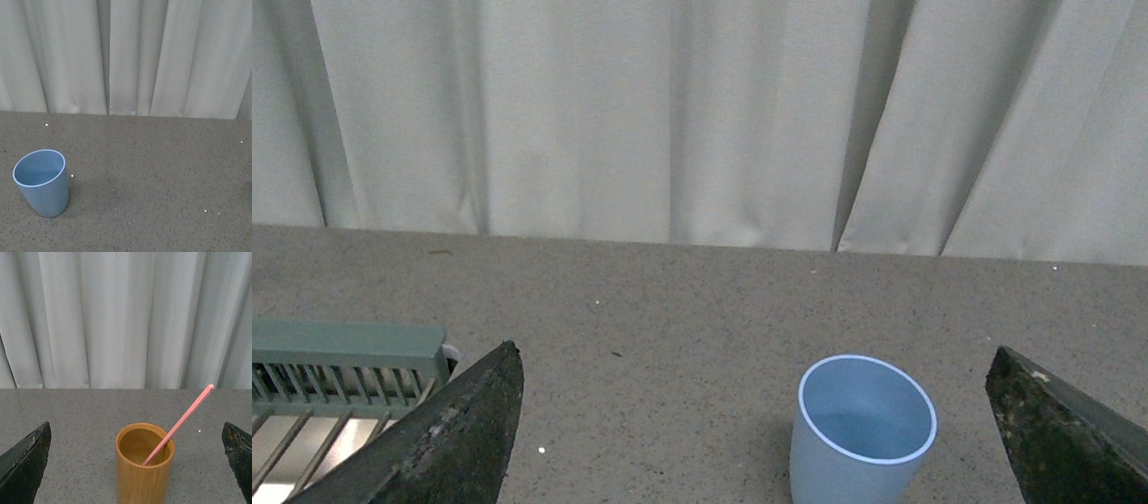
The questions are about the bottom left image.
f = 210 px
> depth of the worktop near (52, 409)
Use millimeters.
541 mm
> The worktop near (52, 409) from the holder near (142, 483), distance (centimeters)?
35.3 cm
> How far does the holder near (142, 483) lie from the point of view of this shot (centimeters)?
26.7 cm
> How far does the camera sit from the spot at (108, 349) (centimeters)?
58.5 cm
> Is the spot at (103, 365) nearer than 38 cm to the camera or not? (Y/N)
N
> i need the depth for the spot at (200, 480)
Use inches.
15.1 in
